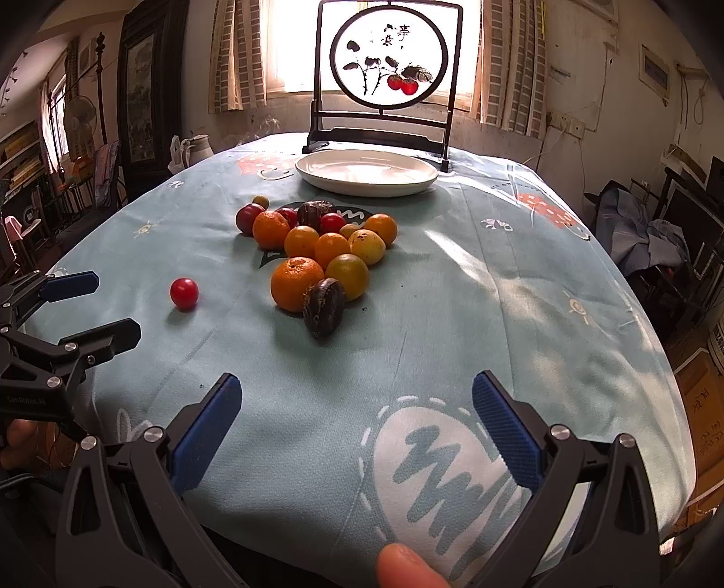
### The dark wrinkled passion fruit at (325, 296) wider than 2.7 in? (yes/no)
no

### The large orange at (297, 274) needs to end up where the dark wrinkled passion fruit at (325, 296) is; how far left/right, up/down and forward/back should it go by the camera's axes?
right by 1.0 in, down by 0.7 in and back by 0.8 in

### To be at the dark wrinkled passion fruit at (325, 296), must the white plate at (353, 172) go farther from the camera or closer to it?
closer

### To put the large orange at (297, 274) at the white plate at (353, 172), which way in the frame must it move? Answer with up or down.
up

